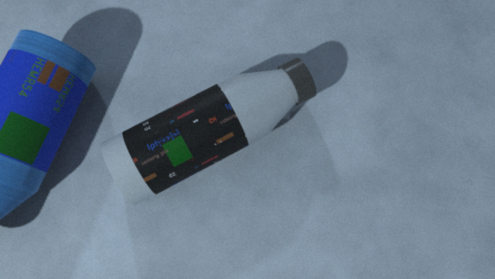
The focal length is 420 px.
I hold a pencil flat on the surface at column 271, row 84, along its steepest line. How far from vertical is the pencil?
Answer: 70 deg
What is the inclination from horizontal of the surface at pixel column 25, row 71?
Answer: 10 deg
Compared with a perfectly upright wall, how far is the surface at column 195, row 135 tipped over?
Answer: 70 deg
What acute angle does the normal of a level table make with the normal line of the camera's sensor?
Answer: 16 deg
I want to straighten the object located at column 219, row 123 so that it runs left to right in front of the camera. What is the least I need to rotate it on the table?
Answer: 28 deg
